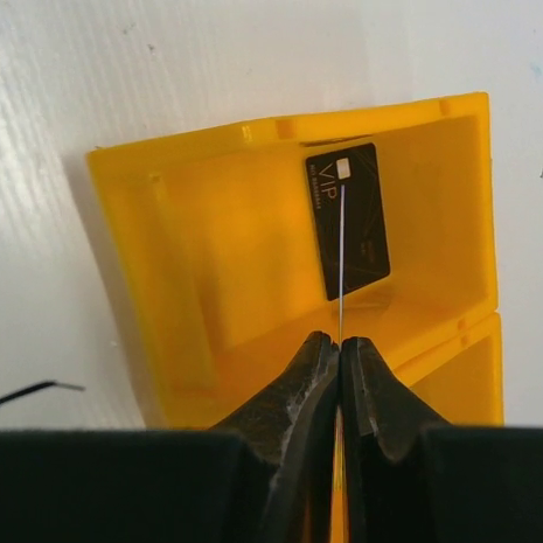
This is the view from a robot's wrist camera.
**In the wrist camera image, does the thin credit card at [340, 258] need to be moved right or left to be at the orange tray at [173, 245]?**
left

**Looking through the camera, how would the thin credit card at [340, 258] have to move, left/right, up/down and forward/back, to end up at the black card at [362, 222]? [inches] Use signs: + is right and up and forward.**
0.5, 0.9, 0.5

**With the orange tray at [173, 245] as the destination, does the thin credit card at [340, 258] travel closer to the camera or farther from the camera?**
closer

